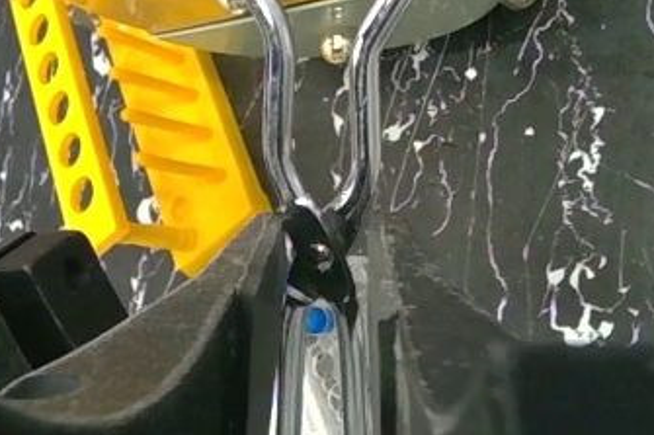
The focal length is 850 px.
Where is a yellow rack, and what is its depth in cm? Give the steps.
Position in the image: (178, 114)
Edge pixels: (44, 141), (223, 92)
Size in the image = √((223 - 44)² + (141 - 92)²) = 186 px
Actual size ≈ 11.5 cm
Distance = focal length × actual size / size in the image = 850 × 11.5 / 186 = 52.6 cm
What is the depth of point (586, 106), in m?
0.417
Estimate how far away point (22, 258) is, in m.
0.185
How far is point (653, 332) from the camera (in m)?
0.377
